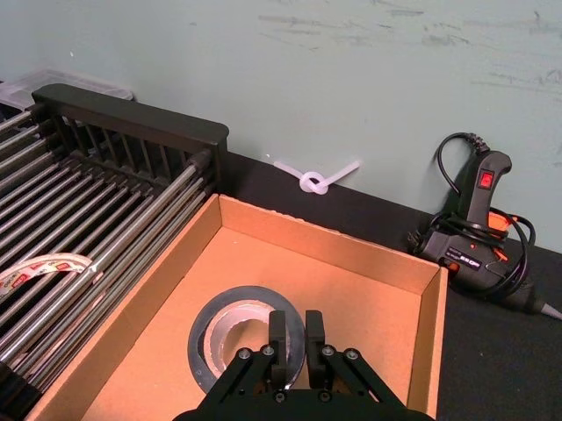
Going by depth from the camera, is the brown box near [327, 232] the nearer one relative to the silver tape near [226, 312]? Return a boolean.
False

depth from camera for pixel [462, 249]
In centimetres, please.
27.4cm

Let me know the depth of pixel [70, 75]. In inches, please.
18.1in

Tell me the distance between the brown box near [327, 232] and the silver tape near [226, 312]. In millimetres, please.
125mm

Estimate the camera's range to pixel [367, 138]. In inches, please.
13.1in

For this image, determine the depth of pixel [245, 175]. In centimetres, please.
39.4cm

